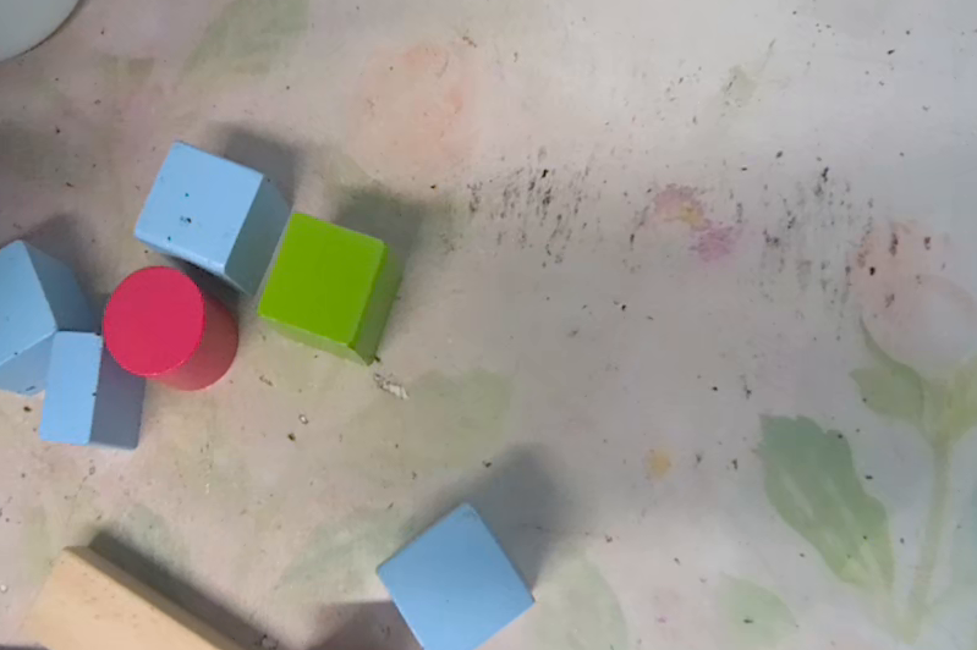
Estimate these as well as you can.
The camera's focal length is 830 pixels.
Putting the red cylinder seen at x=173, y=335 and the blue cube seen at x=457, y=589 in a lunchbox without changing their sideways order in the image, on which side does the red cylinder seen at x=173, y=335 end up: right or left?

left

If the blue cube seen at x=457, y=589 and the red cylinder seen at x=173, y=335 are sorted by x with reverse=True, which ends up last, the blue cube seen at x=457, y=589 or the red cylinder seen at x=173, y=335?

the red cylinder

